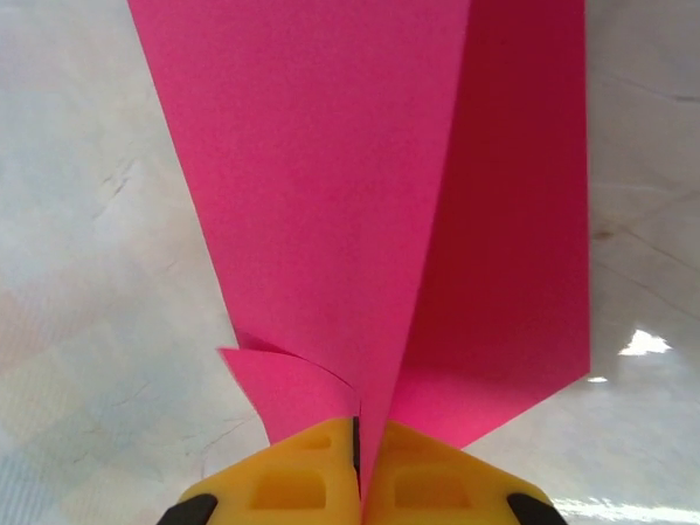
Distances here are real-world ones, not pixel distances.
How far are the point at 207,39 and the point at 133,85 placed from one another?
3.1 cm

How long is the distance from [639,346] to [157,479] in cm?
20.8

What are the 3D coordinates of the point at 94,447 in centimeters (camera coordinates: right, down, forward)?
(-13.0, 9.4, 23.1)

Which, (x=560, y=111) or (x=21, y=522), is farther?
(x=21, y=522)

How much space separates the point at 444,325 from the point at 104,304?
5.21 inches

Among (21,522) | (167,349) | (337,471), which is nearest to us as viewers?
(337,471)

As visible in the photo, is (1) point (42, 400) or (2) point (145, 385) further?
(1) point (42, 400)

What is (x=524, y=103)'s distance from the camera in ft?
0.24

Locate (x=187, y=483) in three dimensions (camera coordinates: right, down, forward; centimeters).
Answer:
(-7.0, 9.5, 19.5)

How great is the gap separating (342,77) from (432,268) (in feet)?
0.13

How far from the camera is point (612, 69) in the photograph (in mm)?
68

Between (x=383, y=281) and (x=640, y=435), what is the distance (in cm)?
5.9

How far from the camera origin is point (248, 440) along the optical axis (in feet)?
0.52

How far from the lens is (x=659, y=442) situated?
8.7 centimetres

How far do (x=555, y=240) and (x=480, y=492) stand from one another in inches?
1.73

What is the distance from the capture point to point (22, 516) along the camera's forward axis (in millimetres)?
364

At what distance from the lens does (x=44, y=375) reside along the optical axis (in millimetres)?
224

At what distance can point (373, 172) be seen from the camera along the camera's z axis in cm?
9.2

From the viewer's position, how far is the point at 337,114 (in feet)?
0.30

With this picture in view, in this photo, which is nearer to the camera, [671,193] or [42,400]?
[671,193]

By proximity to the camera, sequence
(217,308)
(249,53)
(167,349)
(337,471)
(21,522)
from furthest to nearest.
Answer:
(21,522) > (167,349) > (217,308) > (249,53) > (337,471)

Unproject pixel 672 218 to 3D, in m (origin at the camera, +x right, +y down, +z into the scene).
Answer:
(0.051, -0.007, 0.072)

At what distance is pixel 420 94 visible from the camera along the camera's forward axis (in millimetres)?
81
